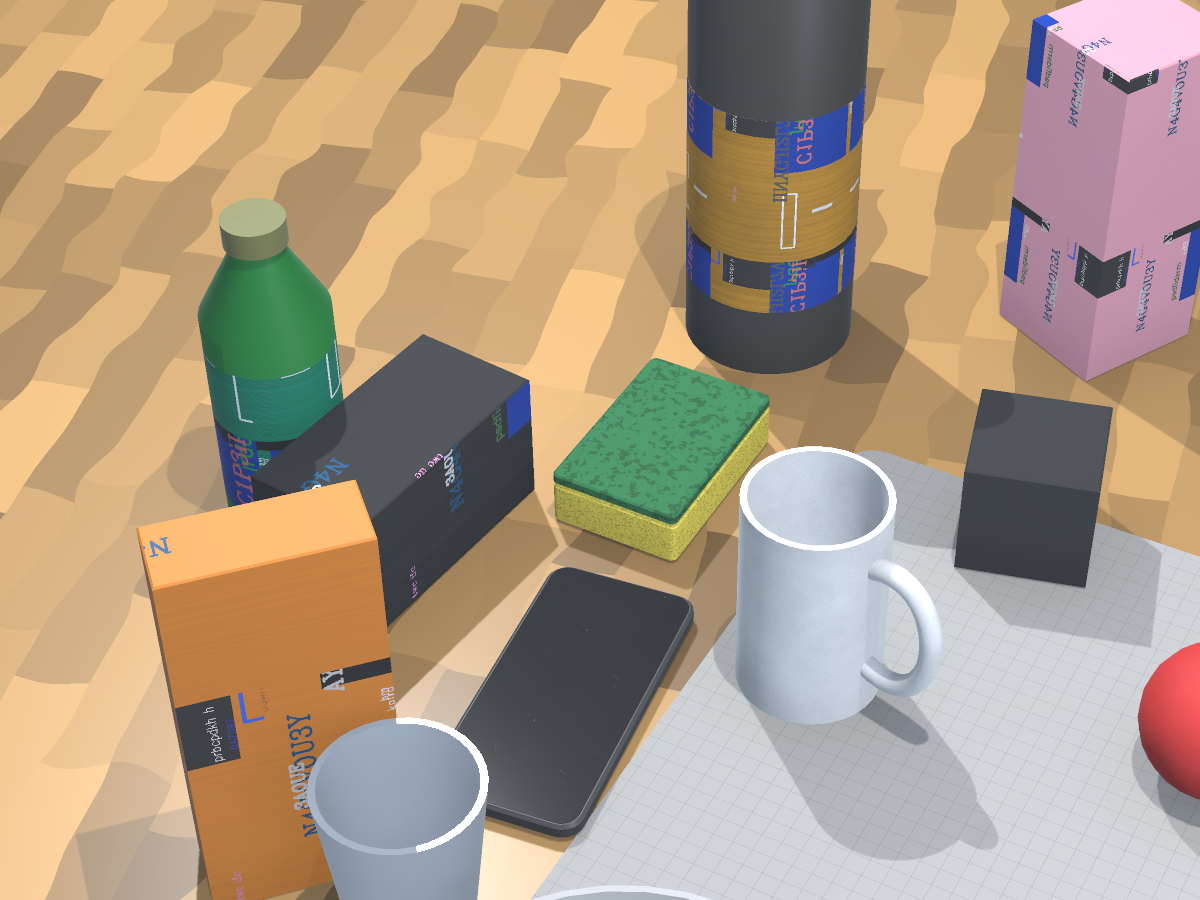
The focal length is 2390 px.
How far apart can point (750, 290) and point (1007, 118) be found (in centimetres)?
29.4

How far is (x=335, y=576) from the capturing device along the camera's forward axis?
887 millimetres

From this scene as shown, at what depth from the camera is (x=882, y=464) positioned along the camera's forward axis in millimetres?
1186

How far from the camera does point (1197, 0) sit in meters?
1.523

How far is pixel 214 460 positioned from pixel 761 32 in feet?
1.135

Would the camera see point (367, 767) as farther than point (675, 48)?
No

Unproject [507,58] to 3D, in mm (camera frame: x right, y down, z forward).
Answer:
(-57, -243, 1485)

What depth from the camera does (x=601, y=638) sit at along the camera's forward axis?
1086 mm

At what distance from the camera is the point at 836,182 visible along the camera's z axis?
3.866 ft

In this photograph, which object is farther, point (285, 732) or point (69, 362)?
point (69, 362)

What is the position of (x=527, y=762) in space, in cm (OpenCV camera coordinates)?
(-3.1, 13.5, 103.0)

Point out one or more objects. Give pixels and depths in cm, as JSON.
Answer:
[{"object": "box", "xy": [267, 670], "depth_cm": 90.7}, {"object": "cube", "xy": [1032, 487], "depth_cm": 108.5}]

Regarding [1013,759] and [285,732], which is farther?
[1013,759]

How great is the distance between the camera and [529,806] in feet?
3.318

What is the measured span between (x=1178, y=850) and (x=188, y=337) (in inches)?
23.02

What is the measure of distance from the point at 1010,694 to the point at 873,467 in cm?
12.8

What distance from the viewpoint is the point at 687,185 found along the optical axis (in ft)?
3.979

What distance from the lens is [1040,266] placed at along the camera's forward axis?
1.230m
